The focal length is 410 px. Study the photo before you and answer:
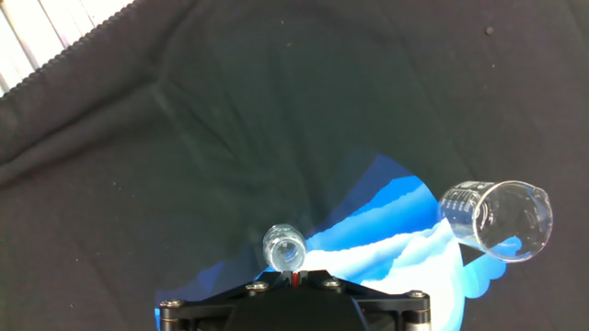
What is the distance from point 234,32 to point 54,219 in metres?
0.290

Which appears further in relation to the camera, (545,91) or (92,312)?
(545,91)

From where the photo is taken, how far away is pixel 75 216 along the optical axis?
46.4cm

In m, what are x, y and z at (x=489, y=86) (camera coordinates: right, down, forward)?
(0.234, -0.103, 0.511)

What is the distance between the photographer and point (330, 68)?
49.2cm

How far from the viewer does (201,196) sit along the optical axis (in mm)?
477

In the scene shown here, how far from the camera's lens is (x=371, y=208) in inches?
19.58

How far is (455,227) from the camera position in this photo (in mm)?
479

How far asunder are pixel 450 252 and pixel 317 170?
0.628 feet

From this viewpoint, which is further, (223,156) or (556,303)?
(556,303)

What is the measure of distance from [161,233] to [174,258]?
33mm

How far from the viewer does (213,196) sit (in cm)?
47.9

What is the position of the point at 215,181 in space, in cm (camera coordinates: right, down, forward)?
(-9.5, 1.2, 47.9)

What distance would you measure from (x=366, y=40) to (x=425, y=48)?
0.239 ft

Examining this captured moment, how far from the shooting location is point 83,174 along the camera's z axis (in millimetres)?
464

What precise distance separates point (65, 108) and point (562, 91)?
590 millimetres

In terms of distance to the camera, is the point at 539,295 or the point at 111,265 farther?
the point at 539,295

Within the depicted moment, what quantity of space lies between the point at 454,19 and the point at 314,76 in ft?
0.609

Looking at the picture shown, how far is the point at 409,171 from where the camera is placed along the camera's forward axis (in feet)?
1.646

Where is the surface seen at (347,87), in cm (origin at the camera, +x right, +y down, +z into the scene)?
(5.9, -9.9, 49.4)

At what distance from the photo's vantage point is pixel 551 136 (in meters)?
0.519
